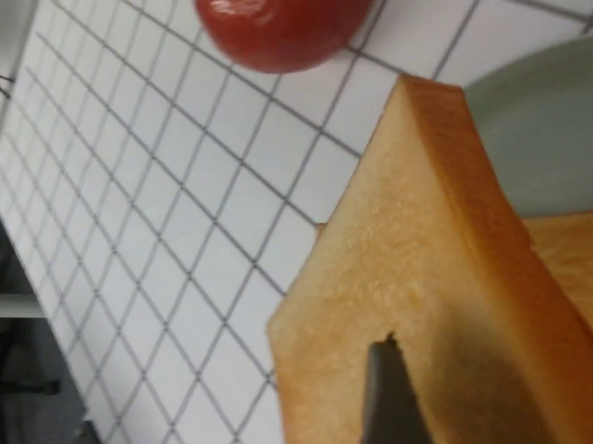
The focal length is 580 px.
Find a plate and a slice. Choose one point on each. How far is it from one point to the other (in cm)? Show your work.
Plate: pixel (561, 105), depth ≈ 21.0 cm
Slice: pixel (423, 272), depth ≈ 11.7 cm
Difference in the image plane ≈ 9.3 cm
Depth difference = 21.0 − 11.7 = 9.3 cm
Straight-line distance = √(difference in the image plane² + depth difference²) = √(9.3² + 9.3²) = 13.2 cm
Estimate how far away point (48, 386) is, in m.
2.066
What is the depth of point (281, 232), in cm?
33.2
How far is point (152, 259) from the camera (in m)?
0.443
